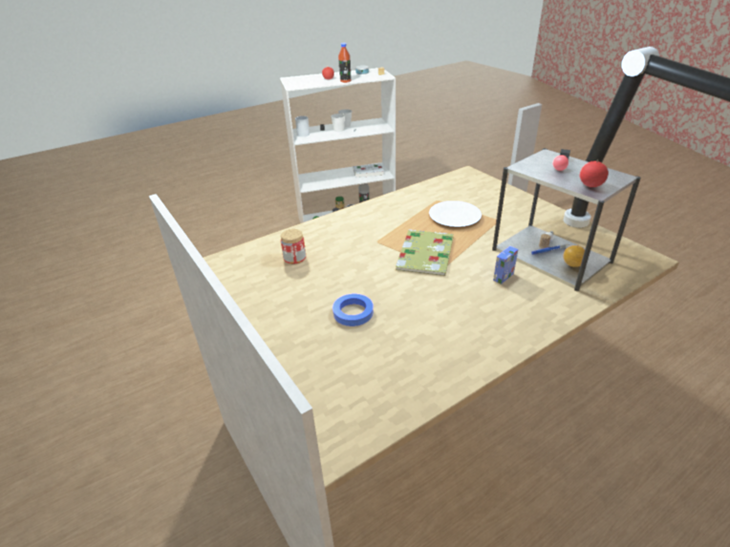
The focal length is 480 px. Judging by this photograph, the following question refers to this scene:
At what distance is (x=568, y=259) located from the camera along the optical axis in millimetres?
1464

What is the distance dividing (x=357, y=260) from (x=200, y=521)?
1099 millimetres

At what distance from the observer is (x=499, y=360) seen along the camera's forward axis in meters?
1.205

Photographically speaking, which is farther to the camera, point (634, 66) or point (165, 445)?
point (165, 445)

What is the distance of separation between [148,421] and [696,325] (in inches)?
105.25

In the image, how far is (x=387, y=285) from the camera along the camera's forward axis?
1.468 m

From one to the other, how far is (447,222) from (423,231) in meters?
0.110

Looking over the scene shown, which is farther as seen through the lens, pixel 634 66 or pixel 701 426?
pixel 701 426

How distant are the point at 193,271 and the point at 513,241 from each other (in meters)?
1.020

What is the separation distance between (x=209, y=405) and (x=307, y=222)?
3.203 feet

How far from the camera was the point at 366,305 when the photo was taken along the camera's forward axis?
136.1 cm

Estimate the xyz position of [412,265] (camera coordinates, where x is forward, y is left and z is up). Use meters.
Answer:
(1.524, -0.150, 0.025)

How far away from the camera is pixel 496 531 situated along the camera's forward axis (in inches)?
65.65

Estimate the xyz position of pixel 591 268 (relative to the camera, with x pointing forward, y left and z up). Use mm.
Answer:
(1479, -700, 15)

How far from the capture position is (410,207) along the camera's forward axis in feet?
6.107

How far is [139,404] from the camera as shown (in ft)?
7.141

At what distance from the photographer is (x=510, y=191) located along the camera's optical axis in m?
1.941

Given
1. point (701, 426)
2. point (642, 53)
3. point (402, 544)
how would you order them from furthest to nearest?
point (701, 426) → point (402, 544) → point (642, 53)

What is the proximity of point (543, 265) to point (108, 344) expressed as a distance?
215.8 cm

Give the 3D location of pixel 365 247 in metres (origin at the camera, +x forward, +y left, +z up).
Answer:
(1.644, -0.003, 0.088)

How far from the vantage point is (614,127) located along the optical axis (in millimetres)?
1468

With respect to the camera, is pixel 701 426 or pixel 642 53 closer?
pixel 642 53

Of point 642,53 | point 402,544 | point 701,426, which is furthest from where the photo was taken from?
point 701,426
